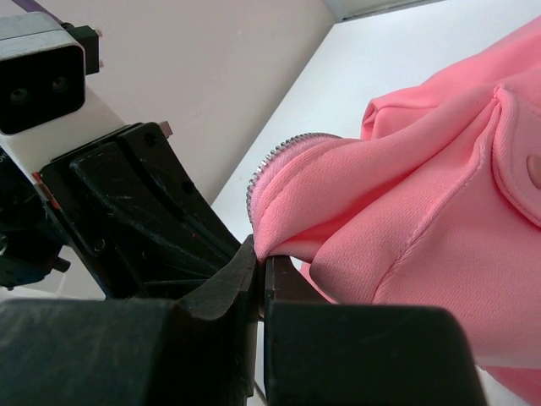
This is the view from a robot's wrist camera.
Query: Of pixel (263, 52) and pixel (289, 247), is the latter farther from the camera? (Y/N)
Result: N
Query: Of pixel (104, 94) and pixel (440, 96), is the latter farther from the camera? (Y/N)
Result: N
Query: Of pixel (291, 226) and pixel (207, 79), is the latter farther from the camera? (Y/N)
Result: Y
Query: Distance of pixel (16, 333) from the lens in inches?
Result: 1.2
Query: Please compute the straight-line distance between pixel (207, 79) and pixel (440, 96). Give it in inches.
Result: 20.0
